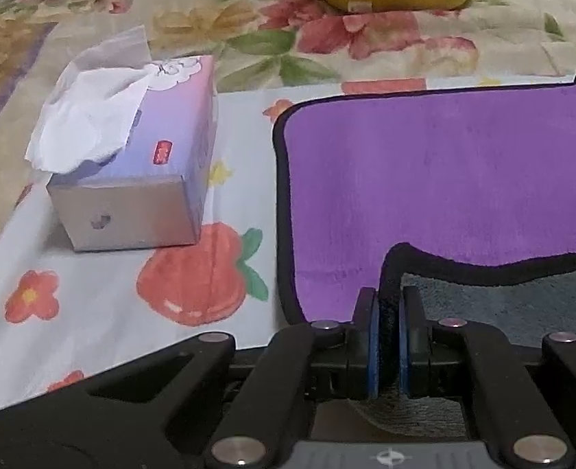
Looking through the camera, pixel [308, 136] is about 38.3 centimetres away.
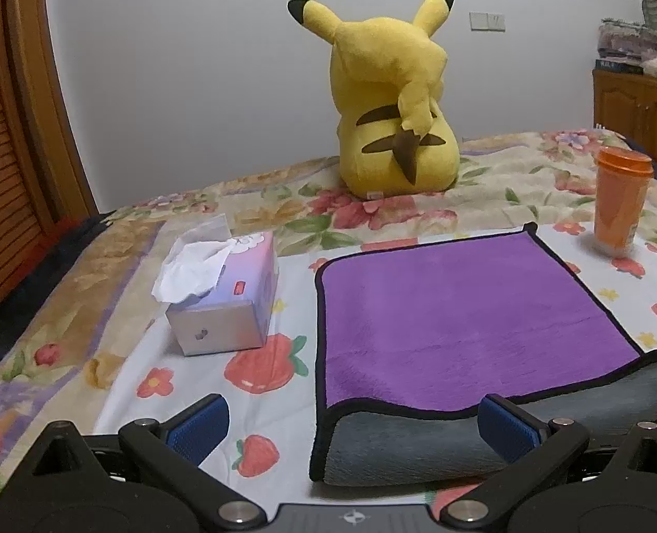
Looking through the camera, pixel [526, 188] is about 66.4 centimetres away.
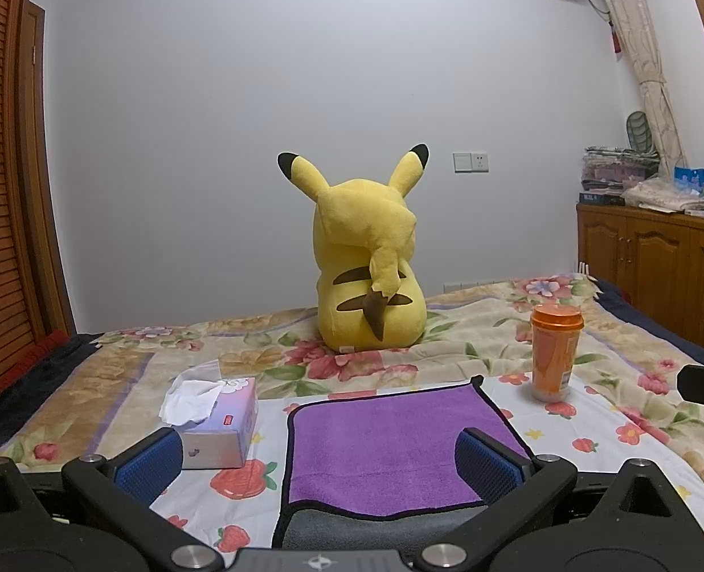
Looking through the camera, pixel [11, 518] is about 4.9 centimetres away.
